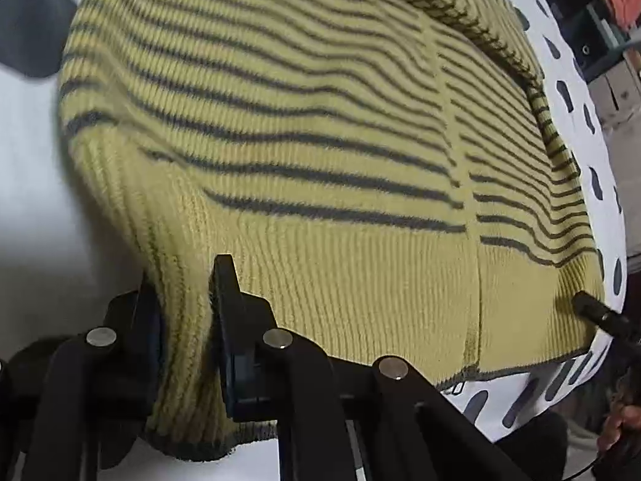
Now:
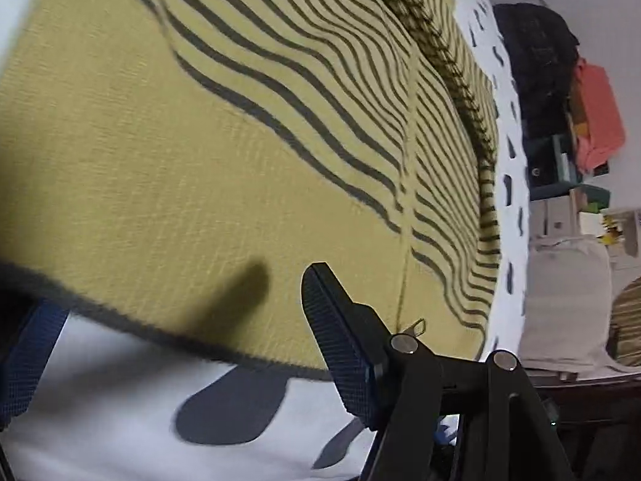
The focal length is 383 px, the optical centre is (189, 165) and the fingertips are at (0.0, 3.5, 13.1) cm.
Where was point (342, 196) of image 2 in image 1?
[394, 234]
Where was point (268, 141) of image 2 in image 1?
[298, 228]
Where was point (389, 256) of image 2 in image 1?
[459, 262]
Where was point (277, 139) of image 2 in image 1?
[306, 221]
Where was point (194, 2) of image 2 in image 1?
[189, 123]
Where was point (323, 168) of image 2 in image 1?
[368, 215]
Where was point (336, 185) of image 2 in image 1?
[385, 225]
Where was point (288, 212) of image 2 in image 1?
[340, 282]
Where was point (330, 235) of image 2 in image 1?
[390, 280]
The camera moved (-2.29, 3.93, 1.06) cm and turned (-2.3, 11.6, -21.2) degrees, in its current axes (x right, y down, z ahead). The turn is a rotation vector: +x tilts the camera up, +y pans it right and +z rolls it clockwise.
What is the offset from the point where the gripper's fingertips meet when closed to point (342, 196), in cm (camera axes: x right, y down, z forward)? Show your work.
Same point in image 1: (394, 234)
Lens distortion: too large to triangulate
Depth by eye ~ 16.6 cm
Right of the camera ~ 7.0 cm
Down from the camera ~ 1.4 cm
Offset = (right, down, depth) - fingertips = (7.0, 1.4, 16.6) - (0.0, 3.5, 13.1) = (7.0, -2.1, 3.5) cm
If I closed now, would that point be between the fingertips? no
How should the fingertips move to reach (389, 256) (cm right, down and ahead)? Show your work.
Same point in image 1: (459, 262)
Lens distortion: too large to triangulate
Depth by eye ~ 18.2 cm
Right of the camera ~ 10.8 cm
Down from the camera ~ 4.9 cm
Offset = (right, down, depth) - fingertips = (10.8, 4.9, 18.2) - (0.0, 3.5, 13.1) = (10.8, 1.4, 5.1) cm
If I closed now, would that point be between the fingertips? no
